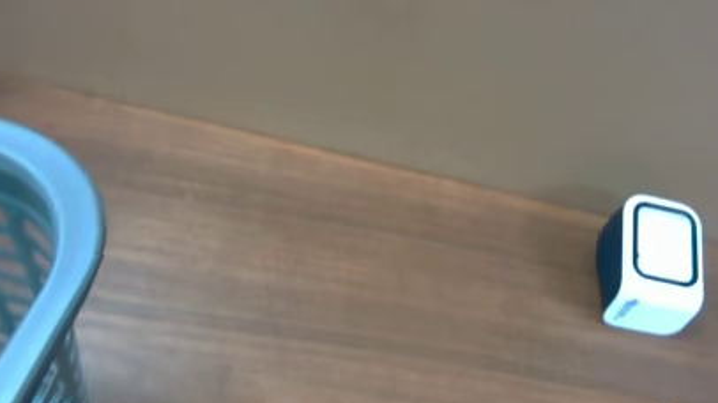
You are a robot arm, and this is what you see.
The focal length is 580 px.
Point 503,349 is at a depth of fifty-five centimetres.
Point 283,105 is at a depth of sixty-five centimetres.
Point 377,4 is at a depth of fifty-four centimetres.
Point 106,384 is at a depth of forty-seven centimetres.
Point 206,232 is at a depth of fifty-eight centimetres.
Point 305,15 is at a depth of fifty-six centimetres.
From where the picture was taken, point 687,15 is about forty-nine centimetres away.
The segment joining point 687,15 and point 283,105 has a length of forty centimetres.
